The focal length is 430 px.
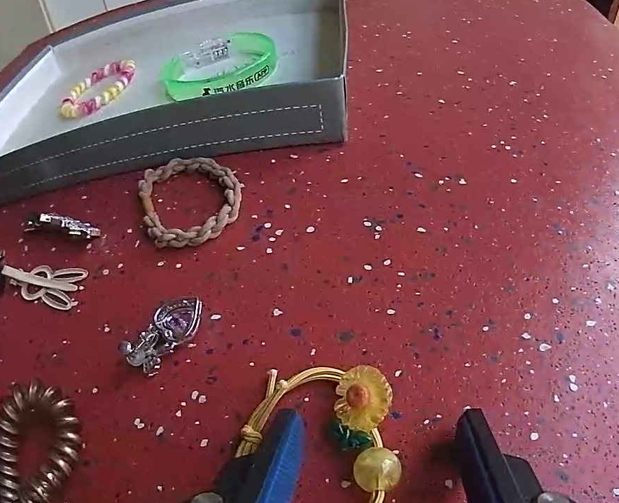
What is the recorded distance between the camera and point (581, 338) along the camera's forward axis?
0.420 feet

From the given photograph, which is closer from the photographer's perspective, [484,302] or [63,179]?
[484,302]

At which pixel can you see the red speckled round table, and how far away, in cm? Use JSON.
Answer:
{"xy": [529, 200], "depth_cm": 17.2}

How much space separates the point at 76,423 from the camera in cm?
12.8

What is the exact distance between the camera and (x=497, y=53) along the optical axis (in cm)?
26.6

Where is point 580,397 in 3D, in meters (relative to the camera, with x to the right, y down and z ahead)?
(0.088, 0.046, 0.115)

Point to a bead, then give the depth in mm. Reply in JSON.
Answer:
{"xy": [349, 438], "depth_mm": 113}

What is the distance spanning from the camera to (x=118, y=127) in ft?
0.639

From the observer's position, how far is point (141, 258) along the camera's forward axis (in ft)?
0.588

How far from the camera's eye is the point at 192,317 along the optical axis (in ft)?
0.482

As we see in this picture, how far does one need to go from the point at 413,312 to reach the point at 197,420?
0.269 ft

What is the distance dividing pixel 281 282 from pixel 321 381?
0.042 meters

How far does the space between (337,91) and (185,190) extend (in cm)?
8.4

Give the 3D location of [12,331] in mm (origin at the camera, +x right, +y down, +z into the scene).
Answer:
(-143, 31, 166)

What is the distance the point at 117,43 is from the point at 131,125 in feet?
0.754

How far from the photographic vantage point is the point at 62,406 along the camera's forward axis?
12.8cm

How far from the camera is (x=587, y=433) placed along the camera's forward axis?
0.350ft

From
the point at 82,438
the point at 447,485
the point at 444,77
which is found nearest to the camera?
the point at 447,485

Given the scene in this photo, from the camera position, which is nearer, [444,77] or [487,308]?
[487,308]
